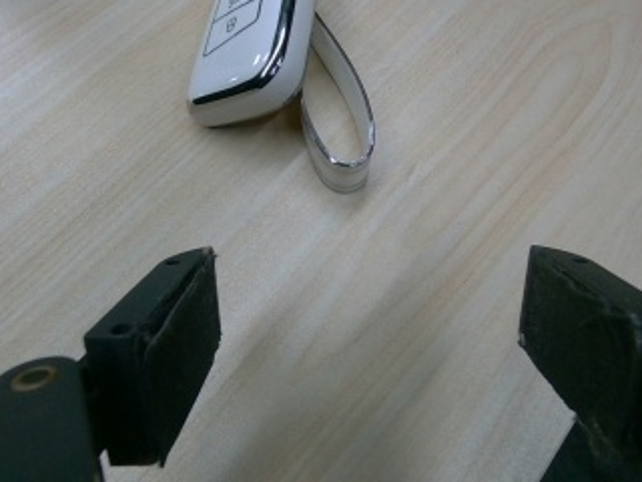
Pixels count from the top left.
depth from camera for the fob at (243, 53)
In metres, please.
Estimated at 0.130 m.
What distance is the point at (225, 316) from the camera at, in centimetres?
About 12.8 cm.
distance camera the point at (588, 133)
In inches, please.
I'd say 5.9 in.
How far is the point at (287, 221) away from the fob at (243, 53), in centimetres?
It's about 5.2 cm.
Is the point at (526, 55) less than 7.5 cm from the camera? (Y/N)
N.
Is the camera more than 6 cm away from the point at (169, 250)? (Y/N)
Y.
